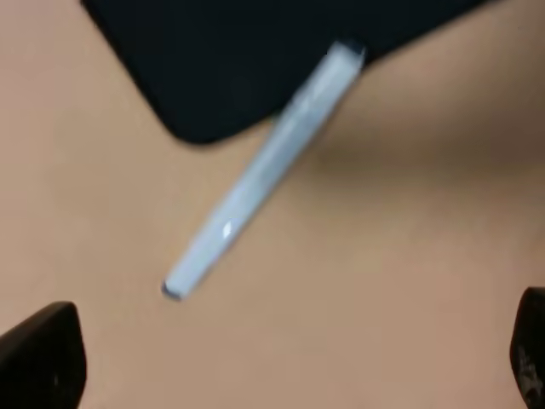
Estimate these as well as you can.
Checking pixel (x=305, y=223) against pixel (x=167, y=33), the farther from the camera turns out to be pixel (x=305, y=223).
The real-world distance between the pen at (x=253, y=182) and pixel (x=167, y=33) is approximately 8cm.
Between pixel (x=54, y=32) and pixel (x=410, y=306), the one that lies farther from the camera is pixel (x=410, y=306).
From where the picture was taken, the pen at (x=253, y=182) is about 25cm away.
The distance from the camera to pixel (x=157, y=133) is 25cm.
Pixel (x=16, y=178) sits 26cm from the camera.
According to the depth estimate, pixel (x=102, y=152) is 25cm from the camera.
